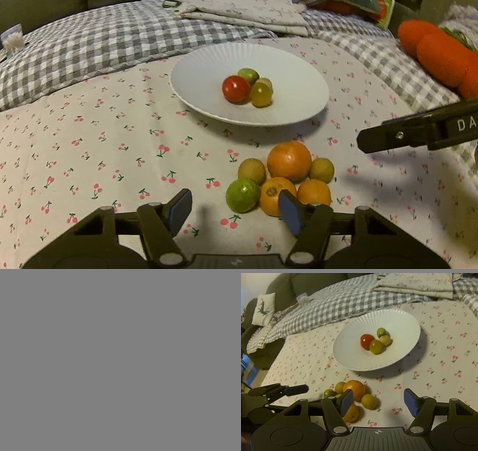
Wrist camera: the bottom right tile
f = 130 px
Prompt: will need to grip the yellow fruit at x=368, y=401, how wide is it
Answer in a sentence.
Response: That'd be about 2.8 cm.

